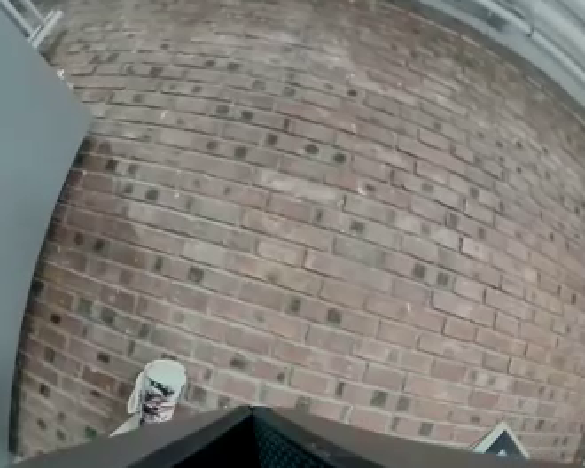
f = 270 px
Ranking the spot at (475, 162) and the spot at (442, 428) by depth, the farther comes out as the spot at (475, 162).
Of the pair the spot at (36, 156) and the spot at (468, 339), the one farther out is the spot at (468, 339).
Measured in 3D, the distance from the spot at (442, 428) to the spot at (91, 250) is 1089mm.
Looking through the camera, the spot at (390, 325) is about 642mm away.
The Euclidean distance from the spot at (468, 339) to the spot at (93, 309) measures 1028mm.
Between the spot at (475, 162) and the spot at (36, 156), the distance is 1202mm.
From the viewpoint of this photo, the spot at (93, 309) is 556mm away.
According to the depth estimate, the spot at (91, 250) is 591mm from the camera.
